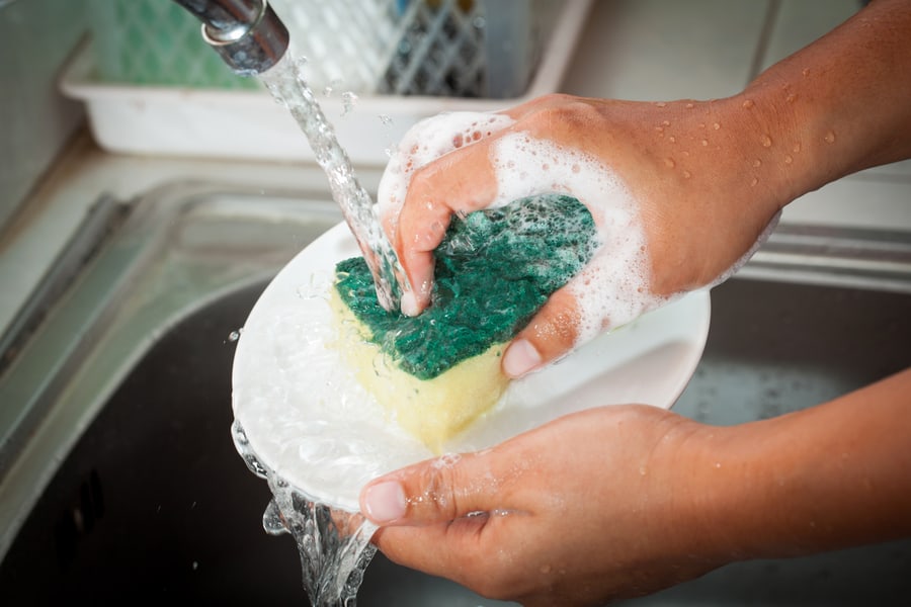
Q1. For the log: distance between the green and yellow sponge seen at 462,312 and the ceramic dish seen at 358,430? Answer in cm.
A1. approx. 6.2 cm

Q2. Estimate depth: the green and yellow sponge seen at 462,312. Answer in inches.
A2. approx. 22.4 in

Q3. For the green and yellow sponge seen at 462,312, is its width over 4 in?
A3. nope

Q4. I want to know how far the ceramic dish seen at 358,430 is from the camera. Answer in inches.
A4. approx. 21.8 in

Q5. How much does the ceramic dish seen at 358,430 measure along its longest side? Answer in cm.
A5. approx. 18.0 cm

